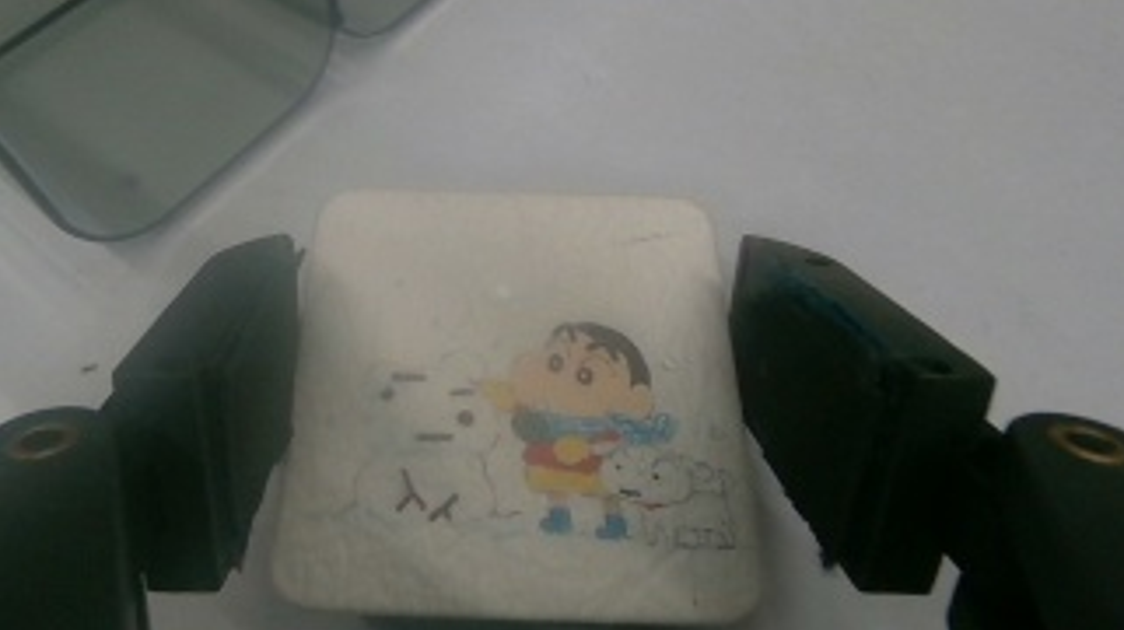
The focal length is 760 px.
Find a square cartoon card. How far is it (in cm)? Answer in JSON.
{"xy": [519, 470], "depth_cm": 8.3}
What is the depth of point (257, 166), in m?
0.139
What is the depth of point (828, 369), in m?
0.076
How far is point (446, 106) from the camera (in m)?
0.145
